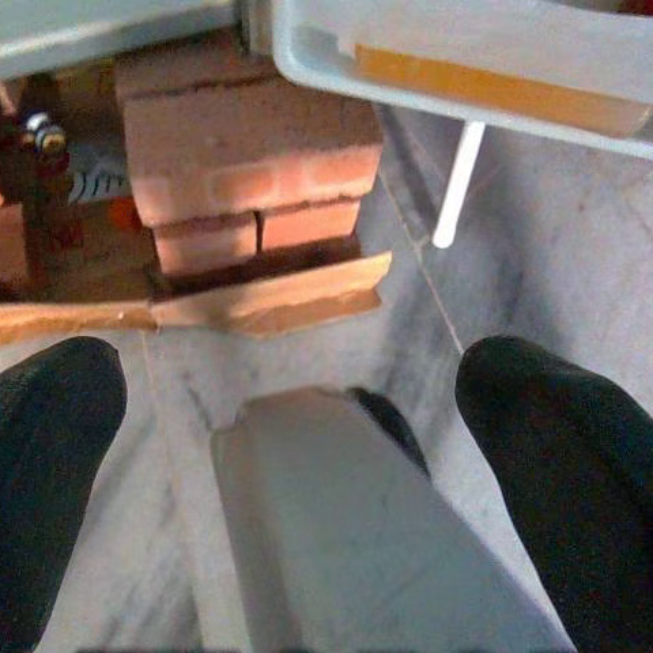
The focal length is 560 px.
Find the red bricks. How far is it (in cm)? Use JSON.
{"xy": [244, 155], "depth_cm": 44.1}
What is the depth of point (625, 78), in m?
0.270
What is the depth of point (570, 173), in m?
0.672
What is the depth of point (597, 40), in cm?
26.0
